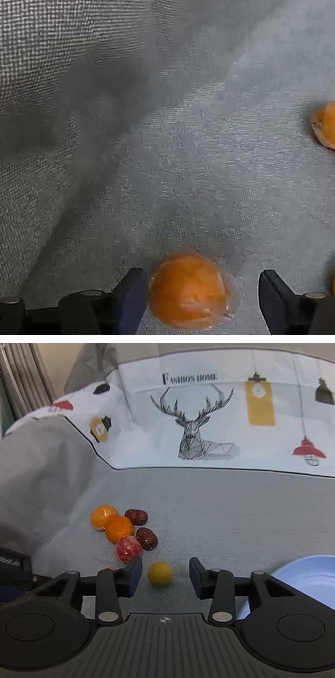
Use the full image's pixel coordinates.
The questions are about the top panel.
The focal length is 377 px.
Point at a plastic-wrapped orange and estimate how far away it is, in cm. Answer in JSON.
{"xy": [189, 291], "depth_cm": 14.2}
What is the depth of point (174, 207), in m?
0.213
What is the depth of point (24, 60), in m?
0.092
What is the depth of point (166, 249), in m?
0.204
